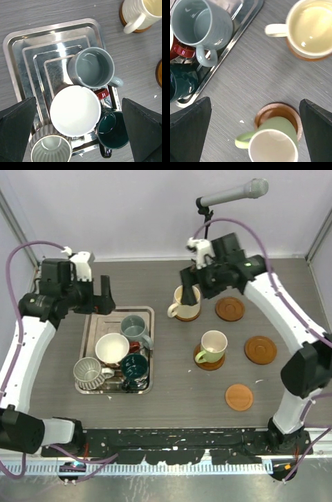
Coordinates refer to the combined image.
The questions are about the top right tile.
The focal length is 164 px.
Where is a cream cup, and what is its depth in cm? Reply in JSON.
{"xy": [317, 24], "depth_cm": 26.7}
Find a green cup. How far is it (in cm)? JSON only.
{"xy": [274, 146], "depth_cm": 29.9}
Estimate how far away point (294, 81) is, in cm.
35.5
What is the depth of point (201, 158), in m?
0.438
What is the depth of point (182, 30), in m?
0.338
